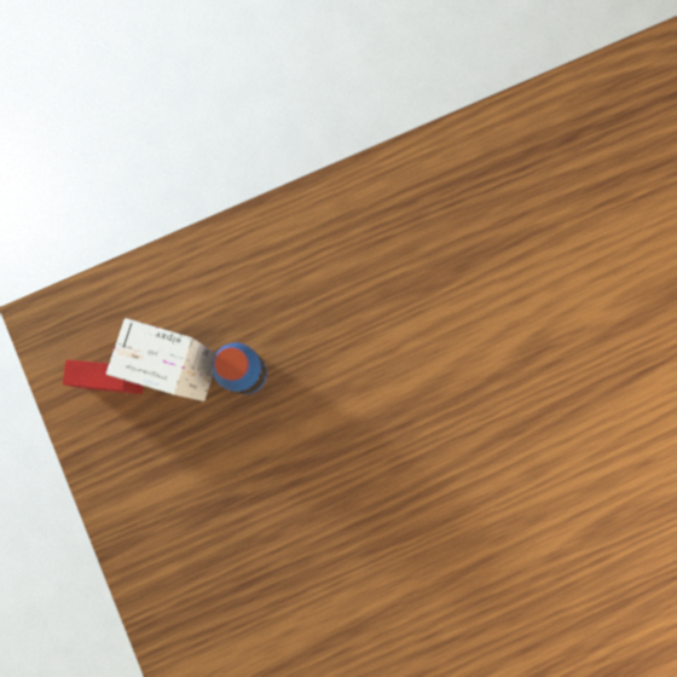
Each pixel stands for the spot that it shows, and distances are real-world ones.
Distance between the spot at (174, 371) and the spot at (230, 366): 5.8 centimetres
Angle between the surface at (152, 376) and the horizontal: 0°
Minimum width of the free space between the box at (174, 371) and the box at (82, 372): 0.6 centimetres
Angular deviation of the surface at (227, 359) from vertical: 90°
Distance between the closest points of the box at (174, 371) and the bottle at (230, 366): 1.0 centimetres
